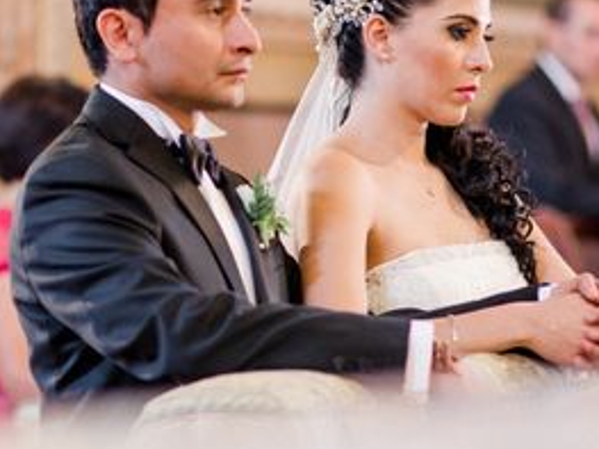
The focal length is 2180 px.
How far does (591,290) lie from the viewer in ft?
9.01

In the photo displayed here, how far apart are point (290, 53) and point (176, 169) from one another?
16.5 feet

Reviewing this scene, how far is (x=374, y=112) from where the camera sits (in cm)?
301

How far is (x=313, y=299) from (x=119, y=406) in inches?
19.0

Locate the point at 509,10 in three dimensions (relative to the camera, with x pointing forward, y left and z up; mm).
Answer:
(8893, -848, 868)

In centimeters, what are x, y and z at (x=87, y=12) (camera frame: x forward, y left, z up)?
(274, 27, 27)

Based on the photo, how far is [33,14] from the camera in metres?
7.10

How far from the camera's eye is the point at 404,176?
3.02 metres

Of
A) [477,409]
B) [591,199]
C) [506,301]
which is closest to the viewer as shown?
[477,409]

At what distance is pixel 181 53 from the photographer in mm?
2668

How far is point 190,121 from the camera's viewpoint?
271cm

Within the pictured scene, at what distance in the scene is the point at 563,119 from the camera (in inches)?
296

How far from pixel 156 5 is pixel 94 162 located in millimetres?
243

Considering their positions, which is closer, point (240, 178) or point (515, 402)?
point (515, 402)

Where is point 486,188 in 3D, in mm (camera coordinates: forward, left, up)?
(3083, -262, 51)

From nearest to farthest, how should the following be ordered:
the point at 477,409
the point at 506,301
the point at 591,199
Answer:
the point at 477,409
the point at 506,301
the point at 591,199

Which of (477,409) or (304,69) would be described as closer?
(477,409)

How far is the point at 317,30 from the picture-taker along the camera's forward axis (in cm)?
303

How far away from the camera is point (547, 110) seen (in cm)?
750

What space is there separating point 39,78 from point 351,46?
1828 millimetres

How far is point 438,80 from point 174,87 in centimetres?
45

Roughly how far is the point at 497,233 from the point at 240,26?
594 mm

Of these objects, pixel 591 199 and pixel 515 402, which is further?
pixel 591 199
